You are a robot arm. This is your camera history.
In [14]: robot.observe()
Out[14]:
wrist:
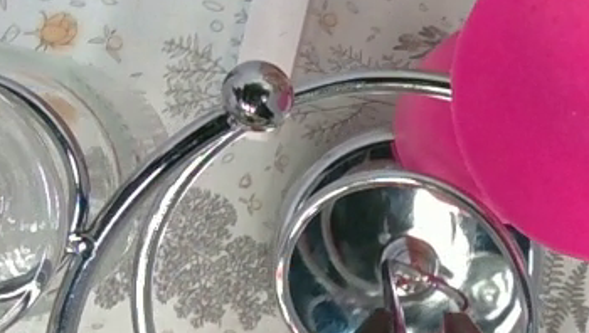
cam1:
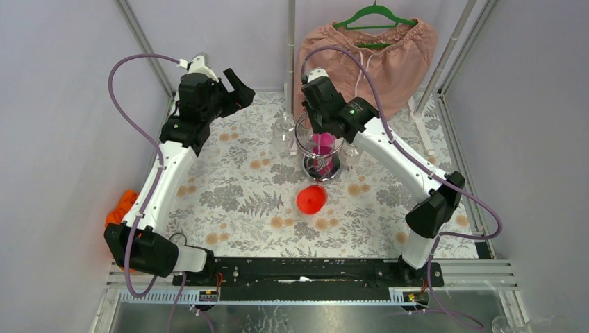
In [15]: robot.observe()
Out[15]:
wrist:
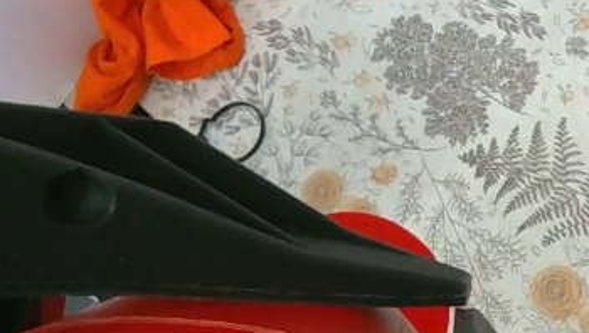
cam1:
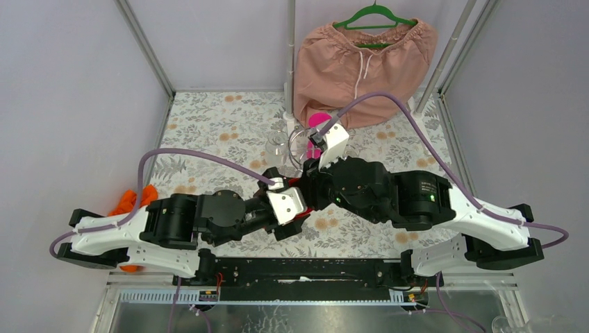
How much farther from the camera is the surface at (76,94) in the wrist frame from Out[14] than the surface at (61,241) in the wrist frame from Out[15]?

12.4 inches

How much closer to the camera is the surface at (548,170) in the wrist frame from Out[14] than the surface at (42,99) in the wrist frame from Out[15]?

24.8 inches

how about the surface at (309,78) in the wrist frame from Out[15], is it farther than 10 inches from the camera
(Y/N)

Y

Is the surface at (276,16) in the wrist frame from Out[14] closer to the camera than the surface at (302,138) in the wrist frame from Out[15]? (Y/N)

Y

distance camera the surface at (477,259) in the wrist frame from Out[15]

About 21.3 inches

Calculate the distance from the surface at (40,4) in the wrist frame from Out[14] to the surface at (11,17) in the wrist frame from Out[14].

About 0.7 inches

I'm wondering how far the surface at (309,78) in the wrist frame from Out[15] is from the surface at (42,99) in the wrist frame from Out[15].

About 11.1 inches

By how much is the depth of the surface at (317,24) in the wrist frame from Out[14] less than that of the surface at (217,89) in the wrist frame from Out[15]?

11.7 inches

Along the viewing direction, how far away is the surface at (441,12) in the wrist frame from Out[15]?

About 25.1 inches

